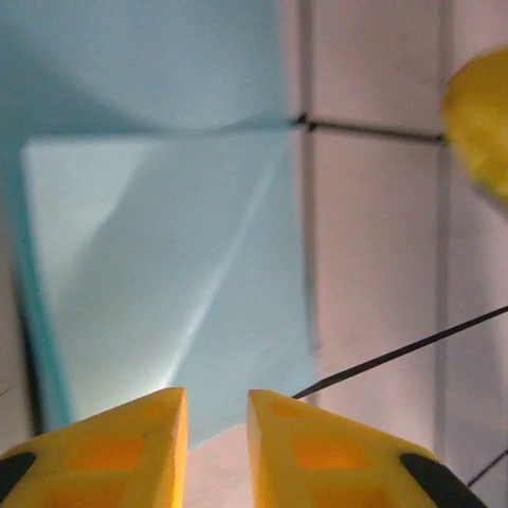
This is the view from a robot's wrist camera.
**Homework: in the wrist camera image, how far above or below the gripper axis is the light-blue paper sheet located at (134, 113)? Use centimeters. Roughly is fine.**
up by 6 centimetres

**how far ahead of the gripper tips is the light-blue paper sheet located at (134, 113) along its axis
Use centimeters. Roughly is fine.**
about 5 centimetres

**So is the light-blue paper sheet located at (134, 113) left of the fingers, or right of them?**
left

